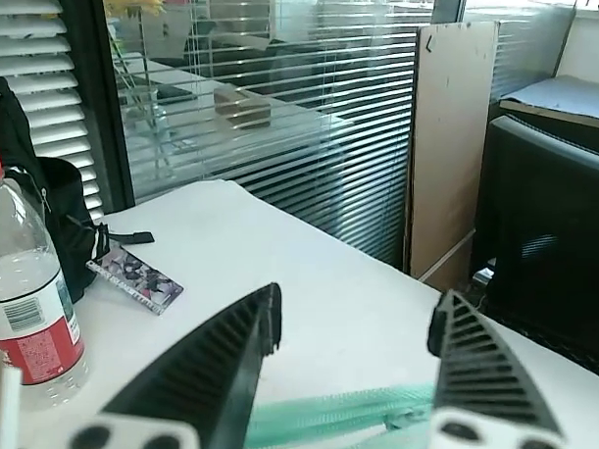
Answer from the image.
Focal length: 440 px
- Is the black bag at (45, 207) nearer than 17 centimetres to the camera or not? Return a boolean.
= false
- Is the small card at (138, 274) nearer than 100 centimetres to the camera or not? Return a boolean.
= true
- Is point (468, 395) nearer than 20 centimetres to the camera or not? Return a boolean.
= true
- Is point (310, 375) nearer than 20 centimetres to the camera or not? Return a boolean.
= false
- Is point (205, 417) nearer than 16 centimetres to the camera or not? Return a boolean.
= true
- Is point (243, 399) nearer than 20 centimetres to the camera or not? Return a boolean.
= true
